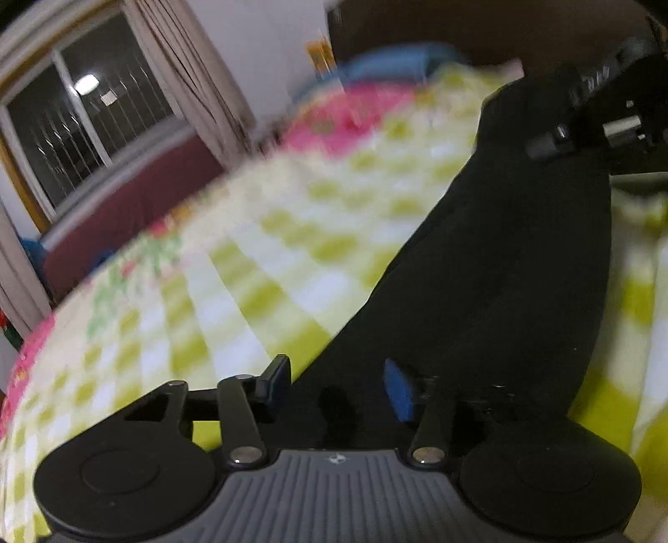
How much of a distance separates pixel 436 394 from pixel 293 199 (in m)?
0.572

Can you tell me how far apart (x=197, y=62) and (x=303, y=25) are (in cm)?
74.2

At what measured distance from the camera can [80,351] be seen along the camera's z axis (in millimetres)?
475

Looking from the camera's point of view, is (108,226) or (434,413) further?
(108,226)

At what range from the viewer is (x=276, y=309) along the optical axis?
1.085 ft

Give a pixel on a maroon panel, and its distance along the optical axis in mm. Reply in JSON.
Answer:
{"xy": [138, 200], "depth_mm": 1684}

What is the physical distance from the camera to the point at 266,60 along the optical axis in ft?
5.865

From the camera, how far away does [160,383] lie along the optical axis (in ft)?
1.000

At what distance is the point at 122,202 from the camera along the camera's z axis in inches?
64.50

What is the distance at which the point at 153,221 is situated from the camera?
1.749 m

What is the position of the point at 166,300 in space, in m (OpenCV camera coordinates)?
(-0.286, 0.021, 0.468)

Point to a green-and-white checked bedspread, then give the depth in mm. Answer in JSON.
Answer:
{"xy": [250, 267], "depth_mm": 438}

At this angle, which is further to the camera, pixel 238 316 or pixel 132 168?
pixel 132 168

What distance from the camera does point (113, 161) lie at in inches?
66.39

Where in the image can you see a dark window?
(84, 125)

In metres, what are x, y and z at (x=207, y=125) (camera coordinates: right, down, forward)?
(-0.846, -1.061, 1.718)

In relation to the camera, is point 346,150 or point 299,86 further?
point 299,86

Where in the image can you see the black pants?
[501, 259]

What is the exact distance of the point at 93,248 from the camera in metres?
1.588

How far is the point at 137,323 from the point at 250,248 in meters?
0.238

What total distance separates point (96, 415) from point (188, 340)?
18.1 centimetres
